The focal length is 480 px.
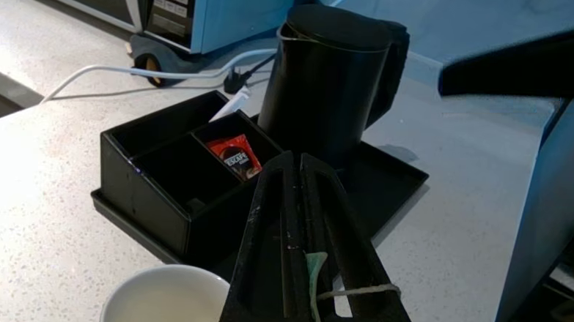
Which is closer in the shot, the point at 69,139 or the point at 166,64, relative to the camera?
the point at 69,139

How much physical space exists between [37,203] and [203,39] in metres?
0.410

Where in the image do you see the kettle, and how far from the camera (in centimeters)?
[328, 91], 51.3 centimeters

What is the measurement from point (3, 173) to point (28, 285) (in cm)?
16.4

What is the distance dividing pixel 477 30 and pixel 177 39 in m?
0.540

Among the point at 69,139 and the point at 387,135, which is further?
the point at 387,135

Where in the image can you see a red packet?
(237,154)

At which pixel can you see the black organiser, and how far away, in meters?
(153, 174), 0.454 meters

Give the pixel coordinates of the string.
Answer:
[365,290]

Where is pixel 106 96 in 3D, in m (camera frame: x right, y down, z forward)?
(-0.255, -0.090, 0.668)

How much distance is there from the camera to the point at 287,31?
1.692ft

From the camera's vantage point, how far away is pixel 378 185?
2.058 feet

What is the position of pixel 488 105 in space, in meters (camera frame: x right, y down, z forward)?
(0.379, -0.104, 0.929)

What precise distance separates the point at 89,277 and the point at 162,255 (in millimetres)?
67

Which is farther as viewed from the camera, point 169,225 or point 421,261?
point 421,261

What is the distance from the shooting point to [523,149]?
818mm

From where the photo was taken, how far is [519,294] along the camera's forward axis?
1066 mm

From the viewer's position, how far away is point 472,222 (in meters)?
0.614

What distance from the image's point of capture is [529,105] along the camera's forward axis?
0.906 m

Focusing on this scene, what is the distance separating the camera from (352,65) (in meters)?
0.501

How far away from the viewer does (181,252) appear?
425 mm

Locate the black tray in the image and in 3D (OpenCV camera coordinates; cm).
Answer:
[386,181], at (13.2, 2.9, 64.2)
